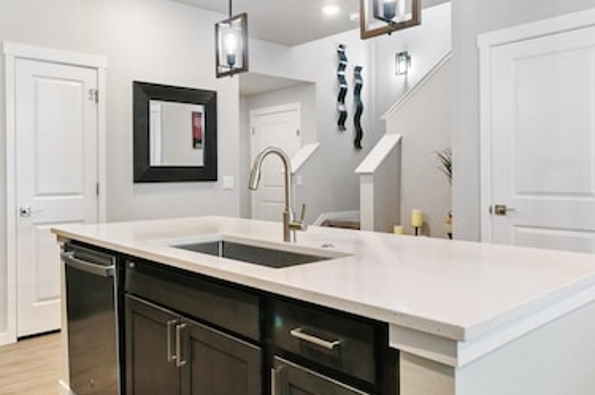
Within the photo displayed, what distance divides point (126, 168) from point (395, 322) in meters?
3.56

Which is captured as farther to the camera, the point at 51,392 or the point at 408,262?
the point at 51,392

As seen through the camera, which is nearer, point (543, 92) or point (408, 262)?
point (408, 262)

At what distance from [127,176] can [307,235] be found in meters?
2.42

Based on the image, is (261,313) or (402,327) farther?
(261,313)

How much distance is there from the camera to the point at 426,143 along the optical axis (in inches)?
217

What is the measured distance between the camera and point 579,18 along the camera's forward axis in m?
3.14

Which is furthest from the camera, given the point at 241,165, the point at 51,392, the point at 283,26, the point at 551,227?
the point at 241,165

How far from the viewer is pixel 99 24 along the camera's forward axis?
405cm

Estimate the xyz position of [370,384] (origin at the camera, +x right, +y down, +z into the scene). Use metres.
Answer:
(0.17, 0.43, 1.25)

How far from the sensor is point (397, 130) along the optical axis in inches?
226

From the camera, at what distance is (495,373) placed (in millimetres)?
1209

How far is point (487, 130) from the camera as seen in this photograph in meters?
3.57

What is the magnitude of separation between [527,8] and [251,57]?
3.00 metres

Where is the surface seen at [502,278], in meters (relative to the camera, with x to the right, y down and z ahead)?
(0.55, 0.22, 1.48)

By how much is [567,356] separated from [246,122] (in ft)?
21.2

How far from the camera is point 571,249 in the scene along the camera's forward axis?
324 cm

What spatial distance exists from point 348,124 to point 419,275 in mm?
5897

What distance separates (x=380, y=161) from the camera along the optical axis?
545 centimetres

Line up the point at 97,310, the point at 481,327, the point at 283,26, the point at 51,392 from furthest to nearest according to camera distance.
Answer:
the point at 283,26, the point at 51,392, the point at 97,310, the point at 481,327

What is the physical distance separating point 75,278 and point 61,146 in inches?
66.7

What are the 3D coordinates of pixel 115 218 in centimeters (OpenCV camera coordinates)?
(-150, 17, 422)

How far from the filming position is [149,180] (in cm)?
441
